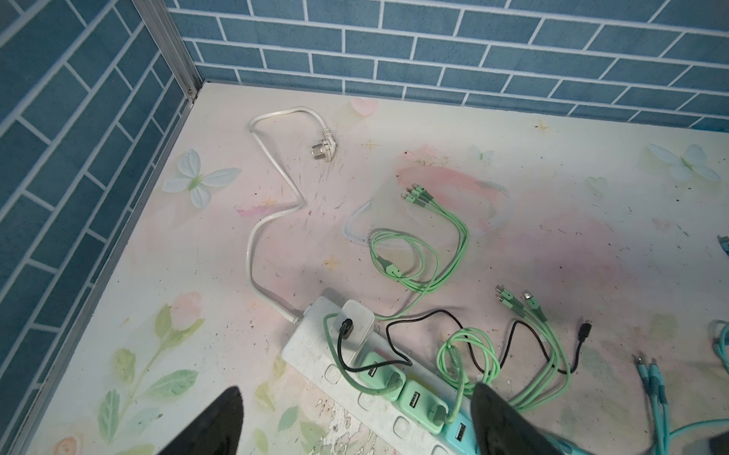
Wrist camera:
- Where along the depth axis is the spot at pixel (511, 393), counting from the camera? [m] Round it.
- Approximately 0.30 m.
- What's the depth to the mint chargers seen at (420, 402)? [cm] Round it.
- Estimated at 23 cm.
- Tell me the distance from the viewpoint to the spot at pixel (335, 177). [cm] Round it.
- 42 cm or so.
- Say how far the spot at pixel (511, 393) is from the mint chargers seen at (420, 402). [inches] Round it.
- 6 in or so.
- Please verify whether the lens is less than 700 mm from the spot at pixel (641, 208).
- yes
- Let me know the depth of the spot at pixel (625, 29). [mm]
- 400 mm.
